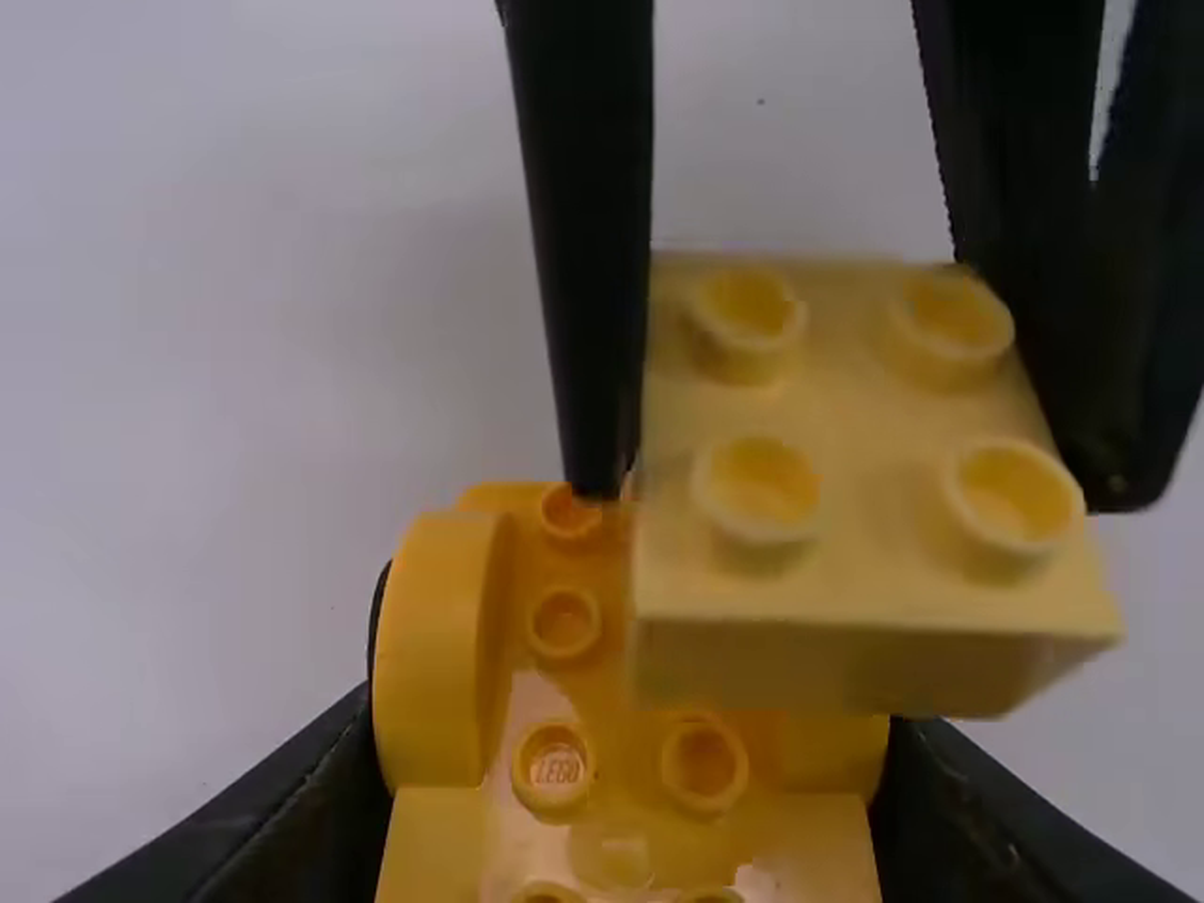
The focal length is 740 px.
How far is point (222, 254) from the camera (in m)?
0.165
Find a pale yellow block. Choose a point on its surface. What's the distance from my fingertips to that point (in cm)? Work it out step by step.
Where the fingertips would meet: at (622, 725), depth ≈ 9.5 cm
Pale yellow block: at (888, 610), depth ≈ 4.9 cm
Forward = object depth − fingertip depth = 4.9 − 9.5 = -4.6 cm
Right of the fingertips ≈ 1.8 cm
Down from the fingertips ≈ -2.4 cm
Distance = √(forward² + right² + down²) = √((-4.6)² + 1.8² + (-2.4)²) = 5.5 cm
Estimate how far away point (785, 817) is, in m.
0.071
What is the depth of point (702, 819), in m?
0.070
